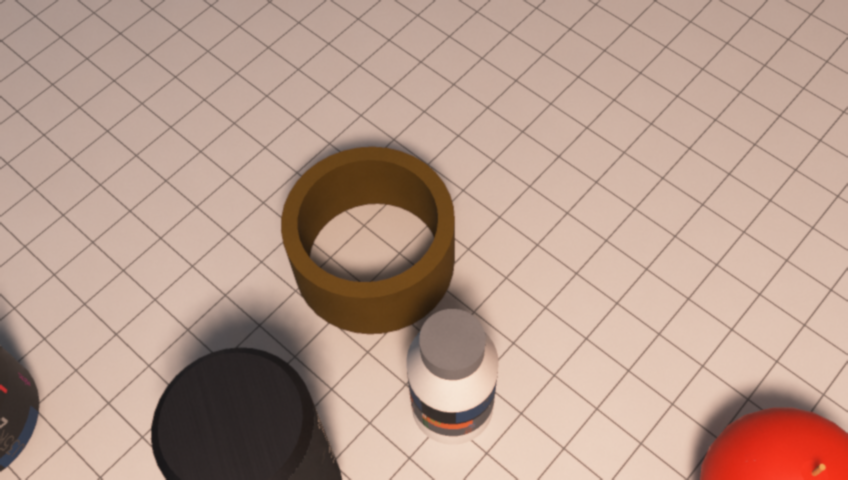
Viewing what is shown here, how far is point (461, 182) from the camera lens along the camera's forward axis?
56.8cm

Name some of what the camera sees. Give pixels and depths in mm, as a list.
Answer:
- bottle [452, 377]: 421 mm

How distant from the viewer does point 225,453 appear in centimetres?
36.6

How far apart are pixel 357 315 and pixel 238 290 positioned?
8.1cm

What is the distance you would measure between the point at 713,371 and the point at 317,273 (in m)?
0.220

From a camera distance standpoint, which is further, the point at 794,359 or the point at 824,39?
the point at 824,39

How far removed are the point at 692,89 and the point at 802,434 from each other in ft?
0.845

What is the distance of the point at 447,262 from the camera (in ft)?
1.654

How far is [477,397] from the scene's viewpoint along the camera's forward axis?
43.5 centimetres

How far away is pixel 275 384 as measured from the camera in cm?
37.9

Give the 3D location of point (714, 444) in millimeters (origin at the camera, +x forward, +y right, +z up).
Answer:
(442, 138, -97)

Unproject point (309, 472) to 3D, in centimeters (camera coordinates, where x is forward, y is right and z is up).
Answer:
(38.6, -4.7, -9.6)

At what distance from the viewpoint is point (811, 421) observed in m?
0.424

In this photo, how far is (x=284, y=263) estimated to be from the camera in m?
0.544

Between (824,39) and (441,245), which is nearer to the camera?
(441,245)

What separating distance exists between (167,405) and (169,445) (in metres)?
0.017

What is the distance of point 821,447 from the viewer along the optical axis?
16.20 inches

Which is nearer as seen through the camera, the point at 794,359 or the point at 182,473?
the point at 182,473
